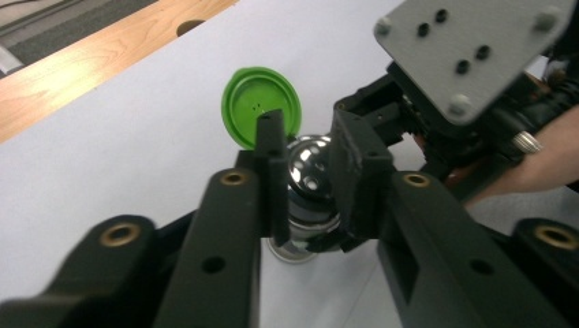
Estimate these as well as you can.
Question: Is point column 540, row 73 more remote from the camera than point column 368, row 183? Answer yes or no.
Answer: Yes

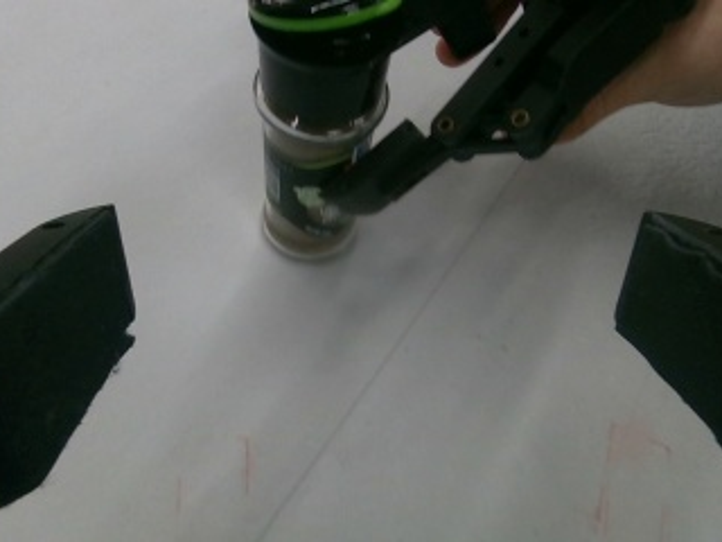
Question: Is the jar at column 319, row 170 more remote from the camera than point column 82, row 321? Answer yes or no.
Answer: Yes

